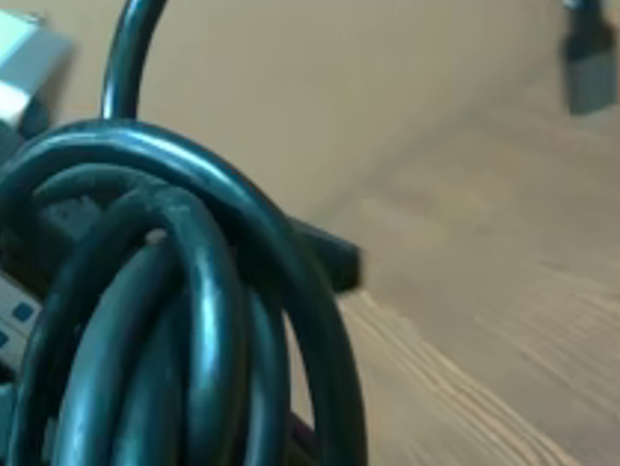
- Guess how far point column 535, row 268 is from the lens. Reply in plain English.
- Estimated at 32.6 in.
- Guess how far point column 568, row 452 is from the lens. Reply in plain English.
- Estimated at 25.3 in.
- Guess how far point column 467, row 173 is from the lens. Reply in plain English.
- Estimated at 40.1 in.
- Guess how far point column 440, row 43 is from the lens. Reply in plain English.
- Estimated at 42.9 in.
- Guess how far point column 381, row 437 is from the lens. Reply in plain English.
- Estimated at 28.8 in.
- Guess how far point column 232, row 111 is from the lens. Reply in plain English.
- Estimated at 40.0 in.
